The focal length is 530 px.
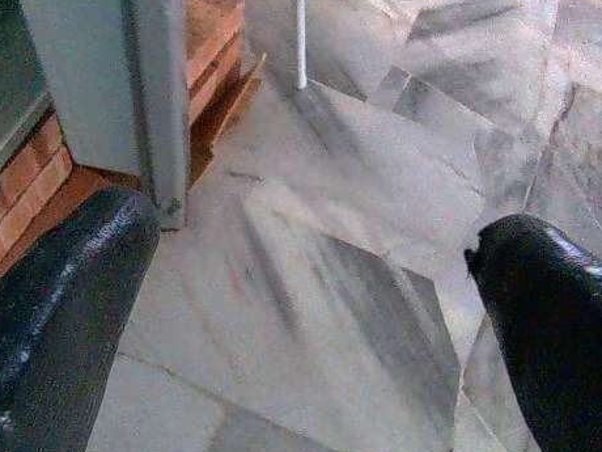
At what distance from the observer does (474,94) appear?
3.831 feet

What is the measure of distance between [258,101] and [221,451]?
634 millimetres

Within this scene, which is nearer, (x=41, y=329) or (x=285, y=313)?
(x=41, y=329)

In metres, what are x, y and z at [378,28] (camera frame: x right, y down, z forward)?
(0.175, -0.450, 1.215)

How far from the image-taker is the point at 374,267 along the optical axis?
3.019 feet

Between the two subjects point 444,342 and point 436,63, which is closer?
point 444,342

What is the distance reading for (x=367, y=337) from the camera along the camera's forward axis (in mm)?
860

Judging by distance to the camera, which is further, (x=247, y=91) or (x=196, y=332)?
(x=247, y=91)

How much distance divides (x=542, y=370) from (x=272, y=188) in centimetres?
88.1

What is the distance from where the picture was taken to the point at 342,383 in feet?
2.69

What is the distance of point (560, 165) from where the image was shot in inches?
43.89

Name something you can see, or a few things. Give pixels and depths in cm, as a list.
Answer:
- red bricks [215, 36]: 84.2 cm

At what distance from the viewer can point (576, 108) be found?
120.9 centimetres

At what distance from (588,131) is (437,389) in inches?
27.44

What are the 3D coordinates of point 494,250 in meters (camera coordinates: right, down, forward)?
(0.034, 0.004, 0.098)

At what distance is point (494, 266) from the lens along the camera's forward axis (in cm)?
9.8

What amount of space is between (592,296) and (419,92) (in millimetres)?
1125

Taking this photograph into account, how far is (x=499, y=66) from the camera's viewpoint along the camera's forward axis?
1229 millimetres
